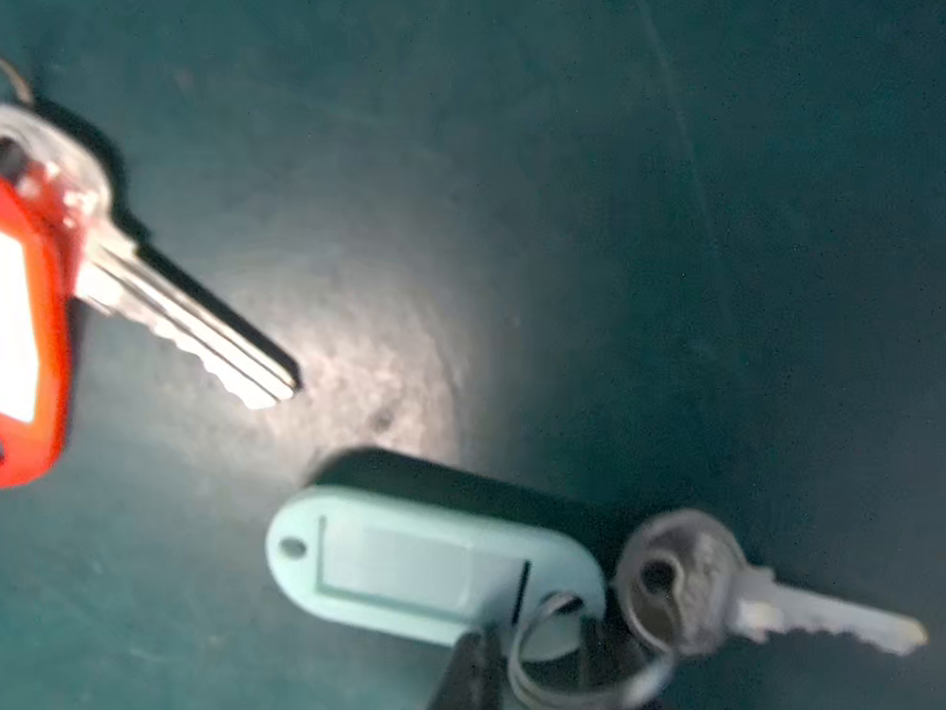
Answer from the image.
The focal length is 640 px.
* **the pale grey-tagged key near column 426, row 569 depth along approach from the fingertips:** 0.6cm
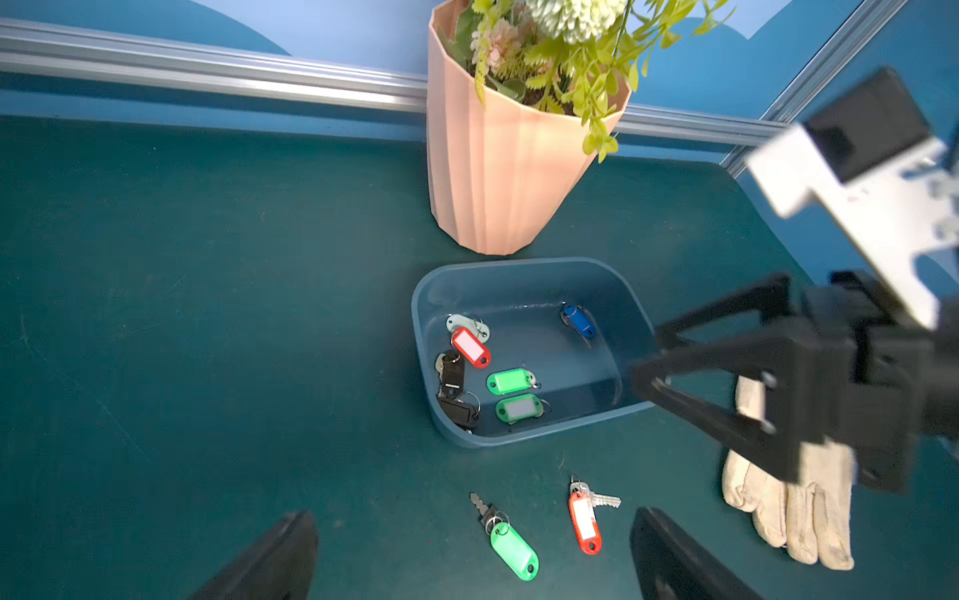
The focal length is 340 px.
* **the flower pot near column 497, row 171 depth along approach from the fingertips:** 27.3cm
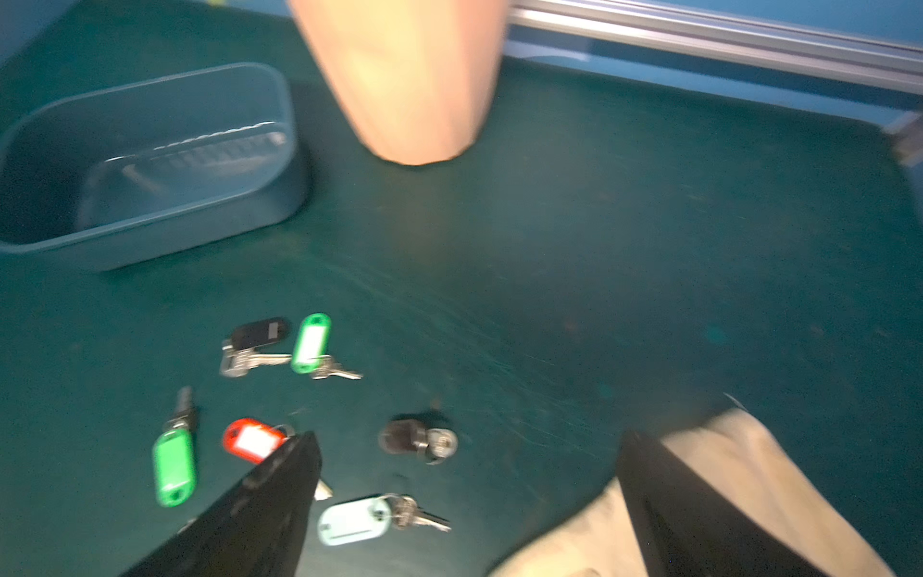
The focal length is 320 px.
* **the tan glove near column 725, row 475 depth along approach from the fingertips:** 9.6cm
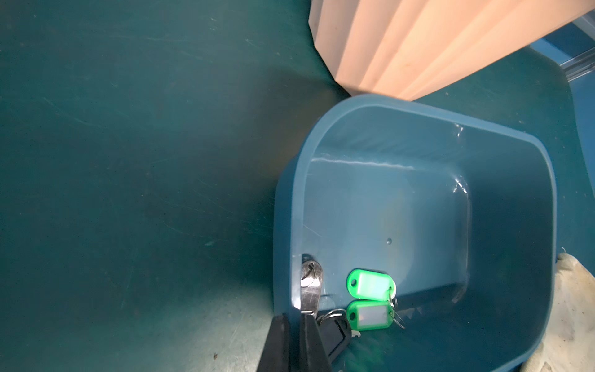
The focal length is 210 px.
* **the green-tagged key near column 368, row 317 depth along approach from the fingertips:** 5.0cm
